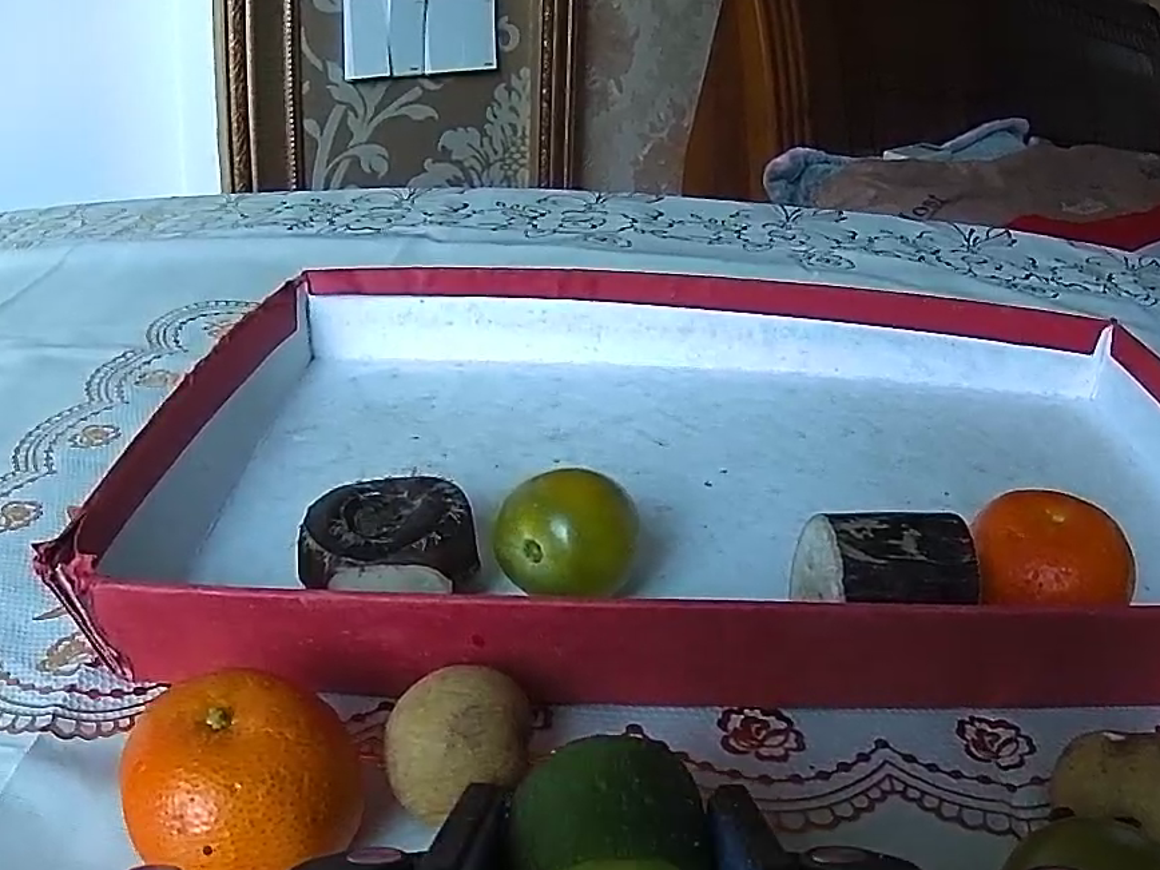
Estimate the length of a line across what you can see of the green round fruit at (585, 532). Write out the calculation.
Physical size ≈ 3.3 cm
Endpoints: (492, 527), (638, 536)
Size in pixels = √((638 − 492)² + (536 − 527)²) = 146 px
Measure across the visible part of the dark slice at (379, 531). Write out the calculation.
Physical size ≈ 4.1 cm
Endpoints: (300, 529), (476, 535)
Size in pixels = √((476 − 300)² + (535 − 529)²) = 176 px
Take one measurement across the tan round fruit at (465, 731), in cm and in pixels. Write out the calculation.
Physical size ≈ 2.9 cm
Endpoints: (386, 772), (528, 700)
Size in pixels = √((528 − 386)² + (772 − 700)²) = 159 px
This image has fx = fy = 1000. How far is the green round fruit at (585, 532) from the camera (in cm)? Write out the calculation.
Depth = focal length × physical size ÷ size in pixels = 1000 × 3.3 ÷ 146 = 22.6 cm
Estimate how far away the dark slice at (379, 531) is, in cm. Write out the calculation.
Depth = focal length × physical size ÷ size in pixels = 1000 × 4.1 ÷ 176 = 23.3 cm
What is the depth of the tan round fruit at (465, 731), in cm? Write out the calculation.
Depth = focal length × physical size ÷ size in pixels = 1000 × 2.9 ÷ 159 = 18.2 cm
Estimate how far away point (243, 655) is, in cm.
19.5
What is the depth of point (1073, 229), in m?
1.139
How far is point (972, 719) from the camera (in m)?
0.213
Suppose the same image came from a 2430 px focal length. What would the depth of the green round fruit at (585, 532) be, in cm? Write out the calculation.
Depth = focal length × physical size ÷ size in pixels = 2430 × 3.3 ÷ 146 = 54.9 cm
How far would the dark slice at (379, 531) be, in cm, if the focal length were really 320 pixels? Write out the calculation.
Depth = focal length × physical size ÷ size in pixels = 320 × 4.1 ÷ 176 = 7.5 cm
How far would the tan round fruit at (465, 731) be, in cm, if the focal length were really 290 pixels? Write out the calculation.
Depth = focal length × physical size ÷ size in pixels = 290 × 2.9 ÷ 159 = 5.3 cm
